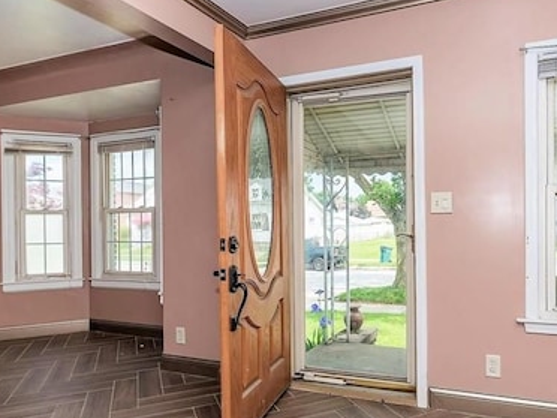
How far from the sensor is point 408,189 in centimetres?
260

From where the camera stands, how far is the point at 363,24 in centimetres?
267

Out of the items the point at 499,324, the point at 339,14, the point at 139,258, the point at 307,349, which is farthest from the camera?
the point at 139,258

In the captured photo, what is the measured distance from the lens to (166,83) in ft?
11.4

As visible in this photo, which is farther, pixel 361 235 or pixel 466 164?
pixel 361 235

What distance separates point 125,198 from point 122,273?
2.64 ft

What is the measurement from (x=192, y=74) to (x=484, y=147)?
224cm

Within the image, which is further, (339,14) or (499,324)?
(339,14)

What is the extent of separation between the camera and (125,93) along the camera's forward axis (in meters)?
3.88

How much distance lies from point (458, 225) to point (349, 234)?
1.34 meters

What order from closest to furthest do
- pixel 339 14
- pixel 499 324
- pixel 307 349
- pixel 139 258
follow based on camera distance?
pixel 499 324 → pixel 339 14 → pixel 307 349 → pixel 139 258

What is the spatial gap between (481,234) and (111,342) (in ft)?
12.0

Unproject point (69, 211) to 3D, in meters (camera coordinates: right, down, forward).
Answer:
(-2.20, 0.05, 4.90)

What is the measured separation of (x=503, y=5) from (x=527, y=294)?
5.45 ft

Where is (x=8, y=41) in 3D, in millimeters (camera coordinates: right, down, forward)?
(-1980, -1248, 3564)

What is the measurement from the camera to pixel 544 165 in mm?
2136

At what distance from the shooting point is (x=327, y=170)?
139 inches

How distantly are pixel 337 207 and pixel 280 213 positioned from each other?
37.0 inches

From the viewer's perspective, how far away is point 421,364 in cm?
237

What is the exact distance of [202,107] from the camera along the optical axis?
3.32 meters

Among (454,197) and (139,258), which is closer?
(454,197)

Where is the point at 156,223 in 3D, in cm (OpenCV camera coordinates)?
(-121, 17, 451)

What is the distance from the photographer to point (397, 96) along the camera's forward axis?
275 centimetres
